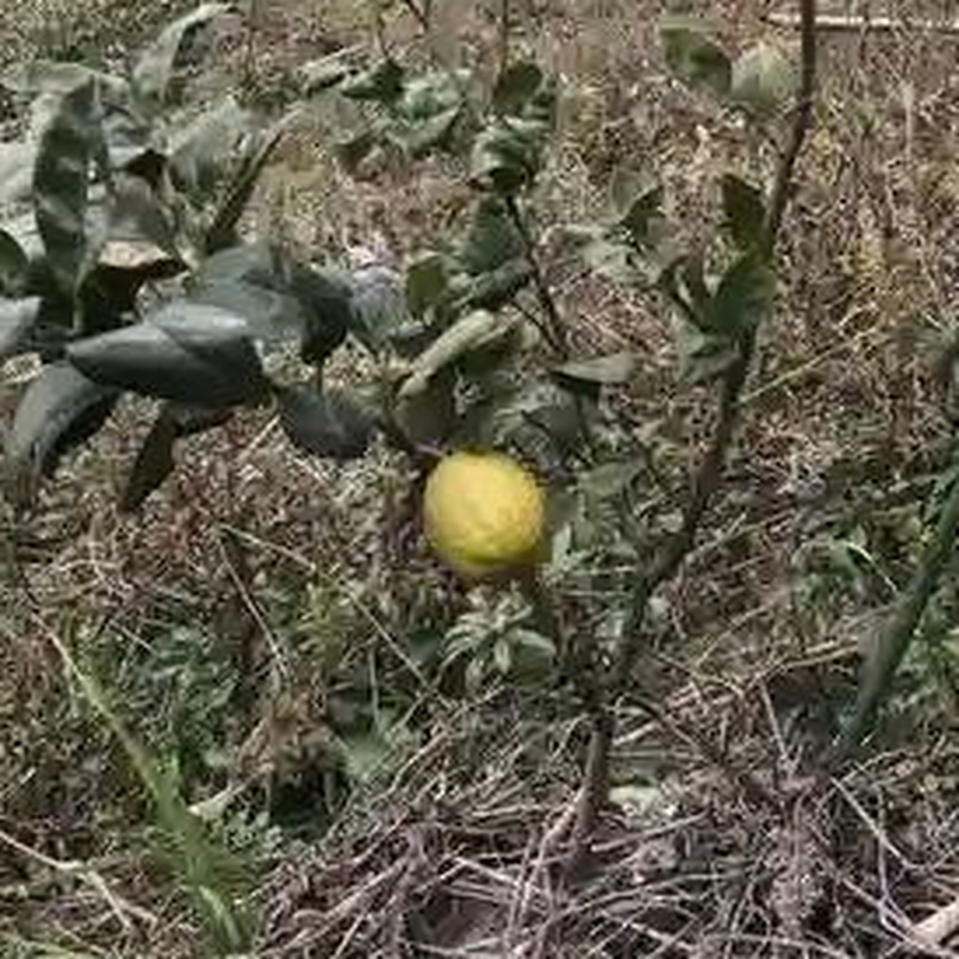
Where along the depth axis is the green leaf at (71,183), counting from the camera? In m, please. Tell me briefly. The camera is separated from the green leaf at (71,183) by 1.40m.
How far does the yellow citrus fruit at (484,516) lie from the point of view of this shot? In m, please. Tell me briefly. The yellow citrus fruit at (484,516) lies at roughly 1.42m from the camera.
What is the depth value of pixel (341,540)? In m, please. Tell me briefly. From the lens, pixel (341,540) is about 1.65m away.
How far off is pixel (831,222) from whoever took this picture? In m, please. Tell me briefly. Pixel (831,222) sits 1.75m from the camera.
